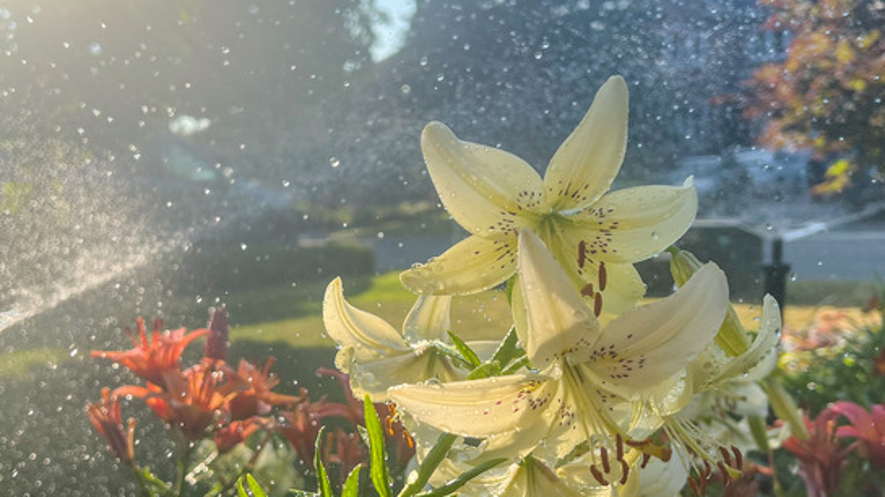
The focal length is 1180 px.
Question: Give me the depth of the white lily flower at (572, 367). In cm, please.
Answer: It's roughly 46.3 centimetres from the lens.

Question: I'd like the distance from the camera to the surface at (393, 369). In cm, please.
Answer: Close to 56.4 centimetres.

Question: What's the camera's distance to the surface at (525, 194), in cm?
Answer: 50.2 centimetres or so.

Question: Between the white lily flower at (572, 367) and the surface at (567, 382), how far is it, in cm?
Answer: About 0.8 centimetres, straight-line.

Question: At what distance from the camera does the surface at (567, 382) appear, in cm?
Answer: The surface at (567, 382) sits about 46.8 centimetres away.

Question: Report the point-to-point distance between the surface at (525, 194) and the surface at (634, 369). In cm, please.
Answer: Straight line: 9.2 centimetres.

Question: What's the distance from my viewpoint to the surface at (634, 369), in cm?
Answer: About 45.3 centimetres from the camera.

